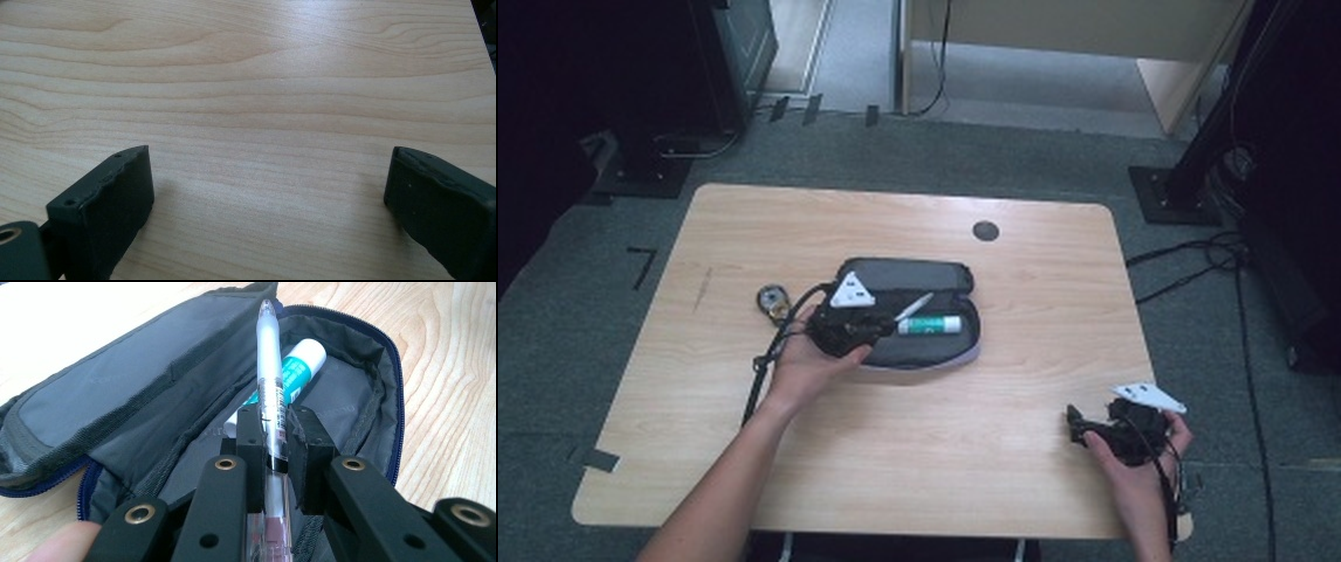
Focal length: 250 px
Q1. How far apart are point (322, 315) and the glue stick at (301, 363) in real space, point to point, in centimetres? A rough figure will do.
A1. 5

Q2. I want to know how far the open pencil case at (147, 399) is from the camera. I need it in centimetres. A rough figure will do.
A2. 14

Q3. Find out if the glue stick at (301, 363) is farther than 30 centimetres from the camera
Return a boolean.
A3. False

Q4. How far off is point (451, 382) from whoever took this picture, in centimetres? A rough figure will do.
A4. 22

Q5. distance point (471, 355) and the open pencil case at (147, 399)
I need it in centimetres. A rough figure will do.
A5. 29

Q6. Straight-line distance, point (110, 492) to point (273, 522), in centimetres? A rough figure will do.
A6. 9

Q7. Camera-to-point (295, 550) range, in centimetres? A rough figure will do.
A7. 12

